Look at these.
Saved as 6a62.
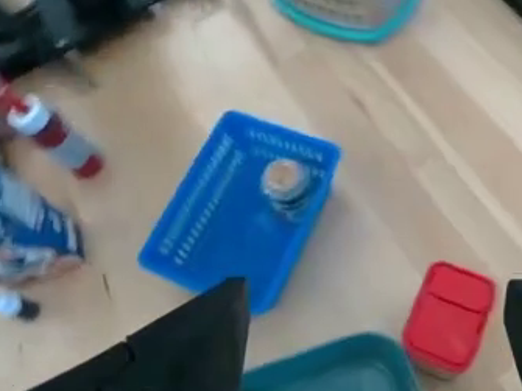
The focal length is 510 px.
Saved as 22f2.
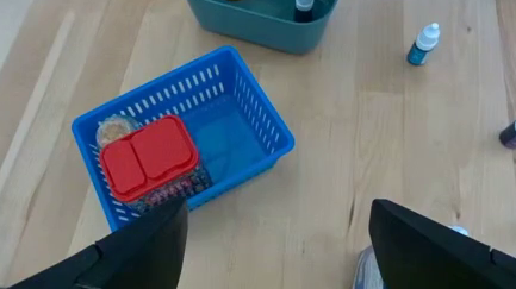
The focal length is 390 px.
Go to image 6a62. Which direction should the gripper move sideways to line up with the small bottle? left
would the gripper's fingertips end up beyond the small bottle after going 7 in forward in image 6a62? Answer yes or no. no
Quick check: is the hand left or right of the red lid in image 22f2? right
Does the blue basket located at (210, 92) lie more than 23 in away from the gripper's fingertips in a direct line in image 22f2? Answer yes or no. no
